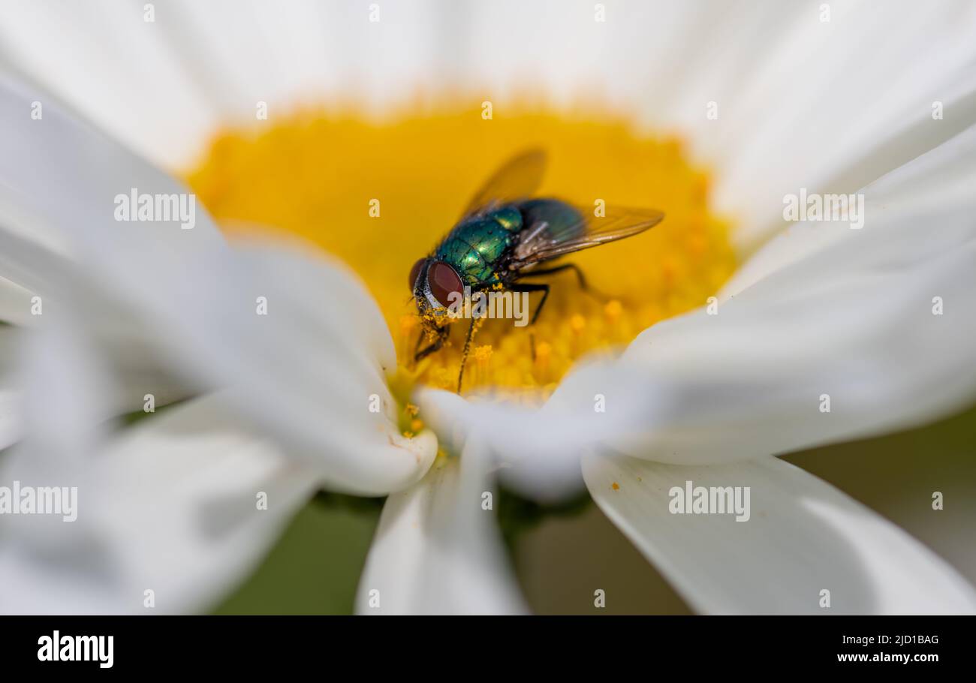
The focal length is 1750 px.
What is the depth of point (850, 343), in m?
0.043
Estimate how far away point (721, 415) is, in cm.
4.6
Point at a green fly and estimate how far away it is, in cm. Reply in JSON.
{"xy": [510, 247], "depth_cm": 6.1}
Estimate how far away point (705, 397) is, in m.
0.045
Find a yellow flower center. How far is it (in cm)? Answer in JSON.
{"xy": [426, 199], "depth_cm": 6.8}
